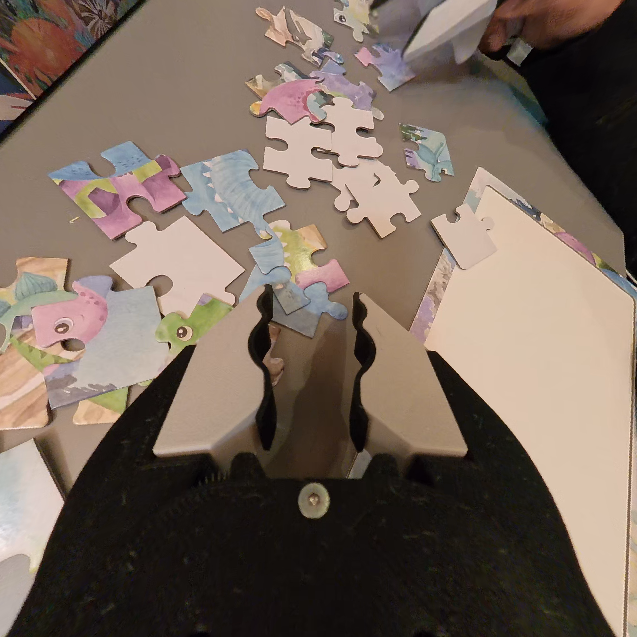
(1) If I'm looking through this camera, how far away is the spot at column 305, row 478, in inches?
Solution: Approx. 5.3 in
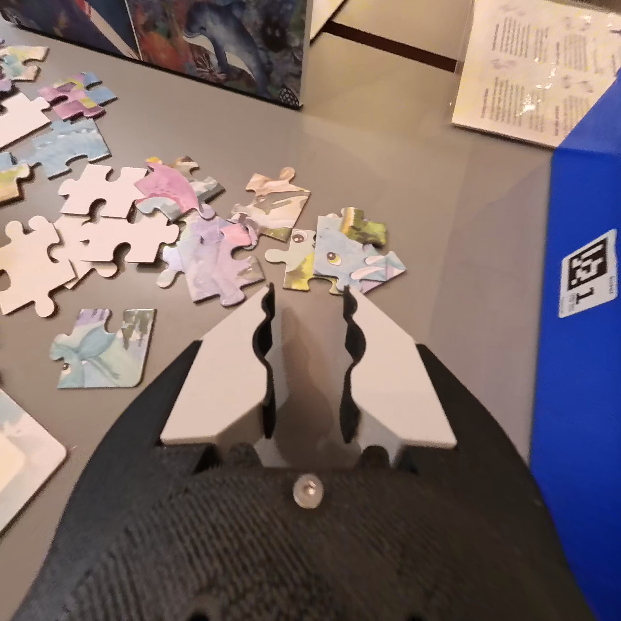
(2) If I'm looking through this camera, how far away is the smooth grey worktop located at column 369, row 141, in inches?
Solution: Approx. 8.3 in
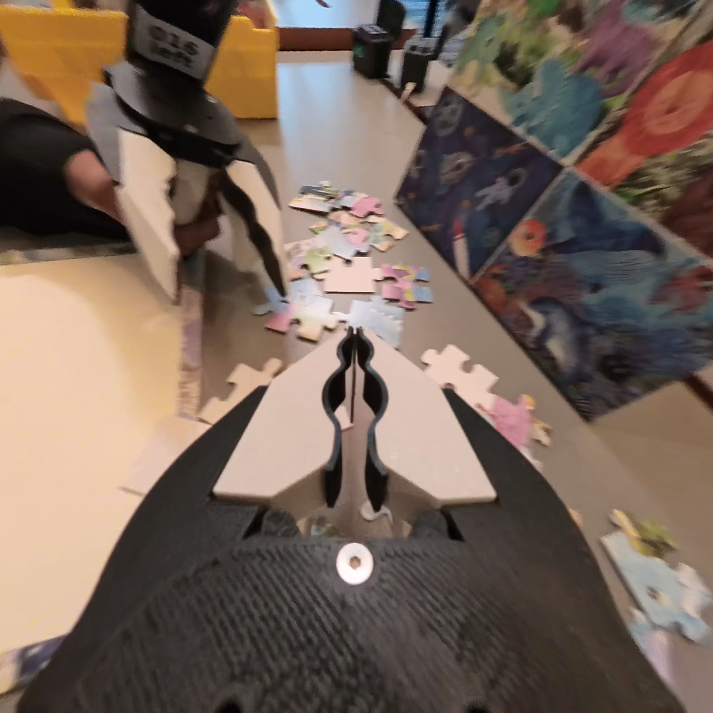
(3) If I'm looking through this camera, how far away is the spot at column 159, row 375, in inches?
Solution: Approx. 8.5 in
